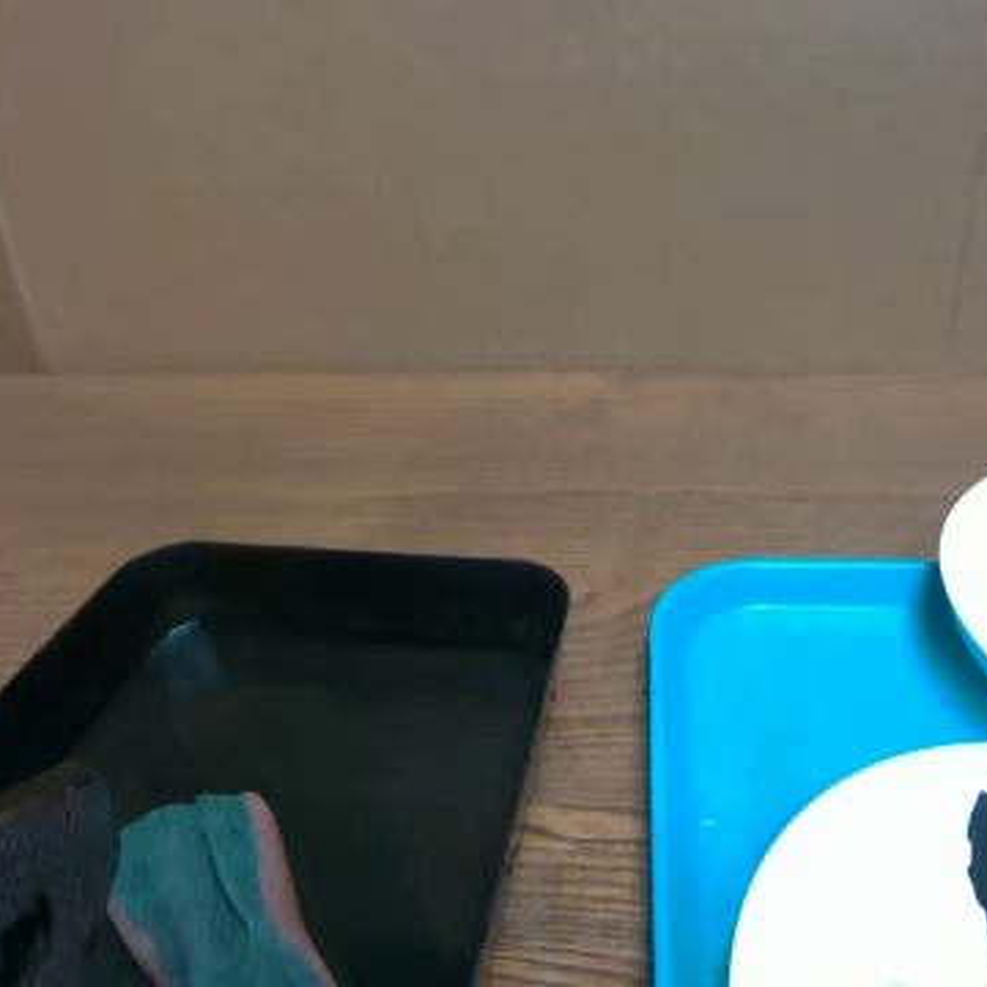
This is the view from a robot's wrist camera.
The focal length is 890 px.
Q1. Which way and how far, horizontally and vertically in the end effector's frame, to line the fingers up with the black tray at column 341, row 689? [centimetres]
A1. Left by 8.1 cm, then down by 14.9 cm.

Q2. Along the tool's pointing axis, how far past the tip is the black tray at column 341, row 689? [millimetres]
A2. 209 mm.

